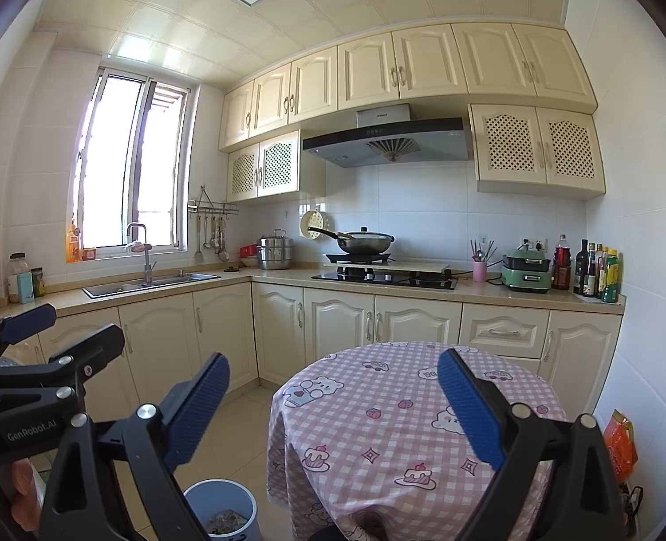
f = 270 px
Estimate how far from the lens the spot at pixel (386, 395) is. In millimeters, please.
490
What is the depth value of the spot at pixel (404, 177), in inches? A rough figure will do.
67
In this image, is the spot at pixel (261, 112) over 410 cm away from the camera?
No.
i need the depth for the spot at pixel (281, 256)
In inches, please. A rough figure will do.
78
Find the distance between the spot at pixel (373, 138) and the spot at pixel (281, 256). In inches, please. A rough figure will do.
43
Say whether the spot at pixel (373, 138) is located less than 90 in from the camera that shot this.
Yes.
